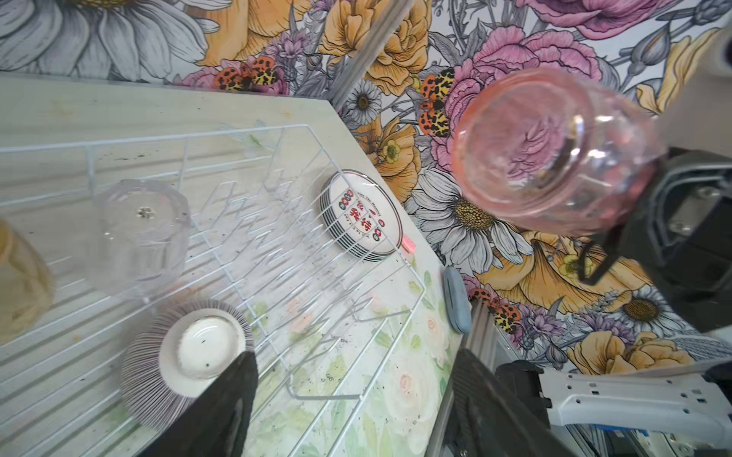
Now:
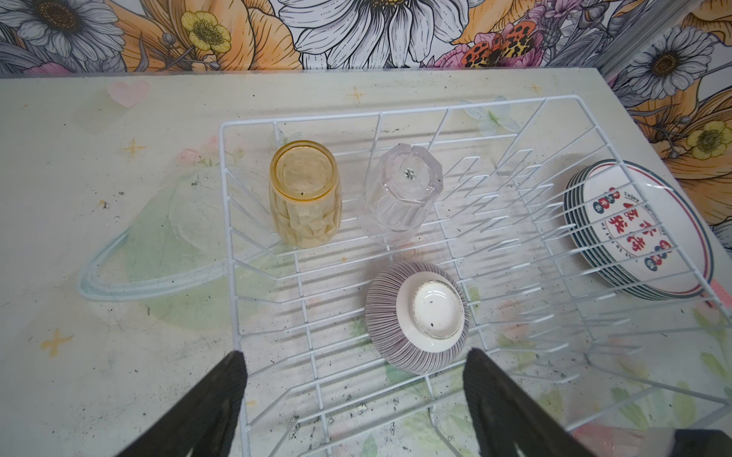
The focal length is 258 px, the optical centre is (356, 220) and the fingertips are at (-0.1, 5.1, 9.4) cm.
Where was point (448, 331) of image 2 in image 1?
[226, 362]
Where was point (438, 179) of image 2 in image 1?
[183, 213]
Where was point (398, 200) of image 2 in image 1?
[135, 246]
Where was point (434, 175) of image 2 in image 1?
[178, 209]
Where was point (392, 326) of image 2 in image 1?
[160, 391]
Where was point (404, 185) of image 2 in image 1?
[137, 228]
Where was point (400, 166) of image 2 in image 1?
[128, 207]
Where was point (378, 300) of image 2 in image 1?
[137, 369]
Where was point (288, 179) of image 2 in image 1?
out of view
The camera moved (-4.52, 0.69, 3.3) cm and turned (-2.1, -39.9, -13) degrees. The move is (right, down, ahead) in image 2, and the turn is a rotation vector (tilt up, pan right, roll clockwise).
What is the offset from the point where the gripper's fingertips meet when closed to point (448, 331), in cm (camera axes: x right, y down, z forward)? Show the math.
Match in image 1: (226, 362)
Lens distortion: small
Corrected for the turn = (226, 362) rotated by (2.1, 39.9, 13) degrees = (391, 325)
Parallax in x = 391 − 448 = -57 px
Pixels from centre = 391 − 356 = 35 px
Depth = (focal length × move right − pixels from centre × move ahead) / parallax = (258 × (-4.52) − 35 × 3.3) / (-57) = (-1166.16 − 115.5) / (-57) = -1281.66 / (-57) = 22.5 cm
Right of the camera ≈ 8.0 cm
Down from the camera ≈ 9.2 cm
Offset = (right, down, depth) − fingertips = (8.0, 9.2, 22.5) − (-0.1, 5.1, 9.4) = (8.1, 4.1, 13.1) cm
If I closed now, would that point be between the fingertips? no
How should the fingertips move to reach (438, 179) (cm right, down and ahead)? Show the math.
Match in image 1: (183, 213)
Lens distortion: small
Corrected for the turn = (183, 213) rotated by (2.1, 39.9, 13) degrees = (388, 191)
Parallax in x = 388 − 438 = -50 px
Pixels from centre = 388 − 356 = 32 px
Depth = (focal length × move right − pixels from centre × move ahead) / parallax = (258 × (-4.52) − 32 × 3.3) / (-50) = (-1166.16 − 105.6) / (-50) = -1271.76 / (-50) = 25.4 cm
Right of the camera ≈ 8.0 cm
Down from the camera ≈ -3.7 cm
Offset = (right, down, depth) − fingertips = (8.0, -3.7, 25.4) − (-0.1, 5.1, 9.4) = (8.1, -8.8, 16.0) cm
If I closed now, would that point be between the fingertips? no
